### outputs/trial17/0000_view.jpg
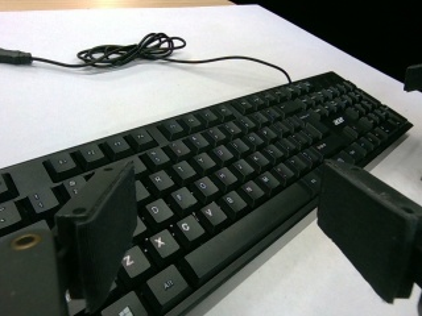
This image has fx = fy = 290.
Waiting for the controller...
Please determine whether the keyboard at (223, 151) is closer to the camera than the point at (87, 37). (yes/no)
Yes.

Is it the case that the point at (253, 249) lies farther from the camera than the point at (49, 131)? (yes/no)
No.

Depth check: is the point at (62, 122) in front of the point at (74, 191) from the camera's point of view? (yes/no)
No.

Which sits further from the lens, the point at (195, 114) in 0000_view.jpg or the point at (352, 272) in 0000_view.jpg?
The point at (195, 114) in 0000_view.jpg.

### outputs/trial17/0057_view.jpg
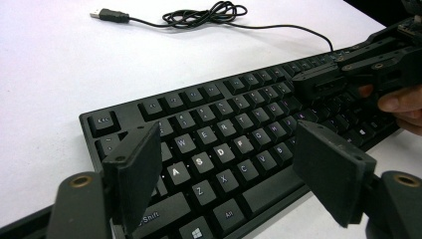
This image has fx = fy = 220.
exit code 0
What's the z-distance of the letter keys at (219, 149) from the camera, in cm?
~16cm.

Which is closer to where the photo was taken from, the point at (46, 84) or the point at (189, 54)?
The point at (46, 84).

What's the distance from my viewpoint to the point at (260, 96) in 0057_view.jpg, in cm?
~21cm.

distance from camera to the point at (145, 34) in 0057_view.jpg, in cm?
~27cm.

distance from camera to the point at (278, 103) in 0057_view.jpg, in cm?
~21cm.

